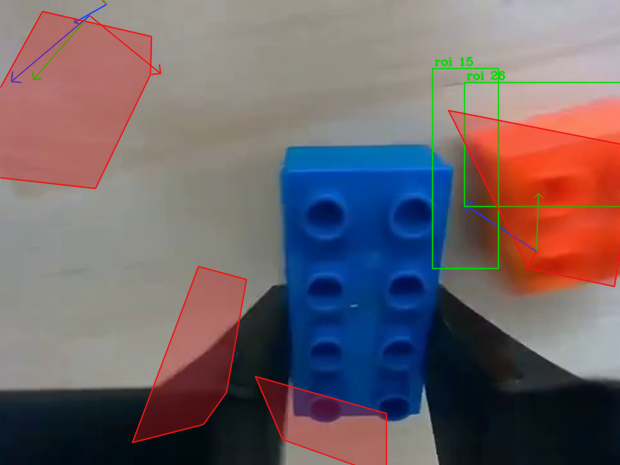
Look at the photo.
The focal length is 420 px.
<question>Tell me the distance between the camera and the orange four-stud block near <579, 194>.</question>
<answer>3.2 in</answer>
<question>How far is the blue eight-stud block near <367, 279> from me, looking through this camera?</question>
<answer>3.3 in</answer>
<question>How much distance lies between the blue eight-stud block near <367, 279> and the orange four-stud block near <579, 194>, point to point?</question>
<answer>1.8 in</answer>
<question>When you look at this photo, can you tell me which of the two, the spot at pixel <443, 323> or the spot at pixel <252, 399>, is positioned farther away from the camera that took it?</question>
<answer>The spot at pixel <443, 323></answer>
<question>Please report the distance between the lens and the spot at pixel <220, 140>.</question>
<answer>3.9 in</answer>
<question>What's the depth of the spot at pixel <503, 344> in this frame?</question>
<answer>2.9 in</answer>
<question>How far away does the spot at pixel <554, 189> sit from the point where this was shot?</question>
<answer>3.2 in</answer>
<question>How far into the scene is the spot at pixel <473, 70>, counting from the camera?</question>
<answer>3.5 in</answer>
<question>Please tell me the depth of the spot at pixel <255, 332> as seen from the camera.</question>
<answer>3.0 in</answer>
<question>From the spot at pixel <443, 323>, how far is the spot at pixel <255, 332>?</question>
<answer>1.4 in</answer>
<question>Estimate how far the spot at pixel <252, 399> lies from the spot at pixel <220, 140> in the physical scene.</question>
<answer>2.5 in</answer>
